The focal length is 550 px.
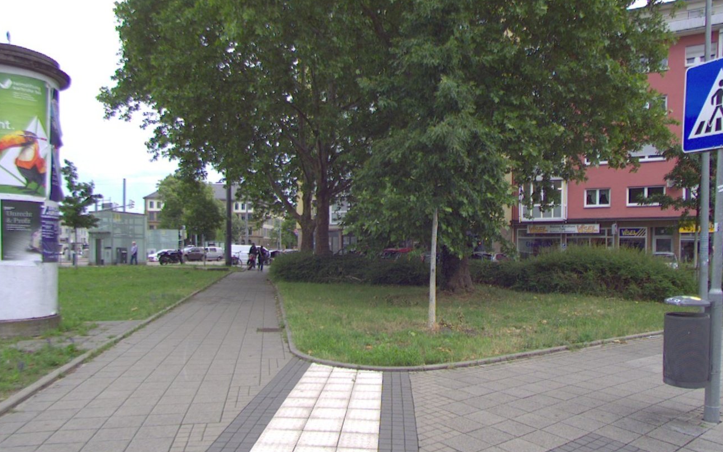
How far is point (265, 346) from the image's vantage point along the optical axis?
26.5ft

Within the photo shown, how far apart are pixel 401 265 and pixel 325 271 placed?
3.53m

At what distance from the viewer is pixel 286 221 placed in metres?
39.3

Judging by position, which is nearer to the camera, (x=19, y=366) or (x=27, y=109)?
(x=19, y=366)

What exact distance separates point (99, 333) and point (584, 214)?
35539 mm

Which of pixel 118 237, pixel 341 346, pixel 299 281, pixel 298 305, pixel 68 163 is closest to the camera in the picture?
pixel 341 346

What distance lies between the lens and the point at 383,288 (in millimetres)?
19277

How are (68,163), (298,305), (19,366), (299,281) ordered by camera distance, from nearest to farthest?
(19,366), (298,305), (299,281), (68,163)

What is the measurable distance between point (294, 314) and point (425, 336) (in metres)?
3.40

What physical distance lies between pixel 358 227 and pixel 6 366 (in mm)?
8044

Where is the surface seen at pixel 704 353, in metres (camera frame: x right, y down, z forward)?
(5.03, 1.80, 7.83)

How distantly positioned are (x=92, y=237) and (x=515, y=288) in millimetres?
38403

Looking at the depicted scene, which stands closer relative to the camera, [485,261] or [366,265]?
[485,261]

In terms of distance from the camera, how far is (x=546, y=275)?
17837 mm

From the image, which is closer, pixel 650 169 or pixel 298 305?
pixel 298 305

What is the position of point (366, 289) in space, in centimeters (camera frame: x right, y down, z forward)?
(20, 213, 1902)

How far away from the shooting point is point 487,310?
12.4 metres

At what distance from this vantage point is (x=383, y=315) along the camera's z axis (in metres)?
11.2

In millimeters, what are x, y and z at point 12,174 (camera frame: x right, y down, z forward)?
(-5076, -718, 8352)

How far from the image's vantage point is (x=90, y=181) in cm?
3123

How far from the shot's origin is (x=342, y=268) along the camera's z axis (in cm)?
2318

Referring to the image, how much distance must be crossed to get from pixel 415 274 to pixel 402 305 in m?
6.90

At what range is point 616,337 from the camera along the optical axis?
8.94 m
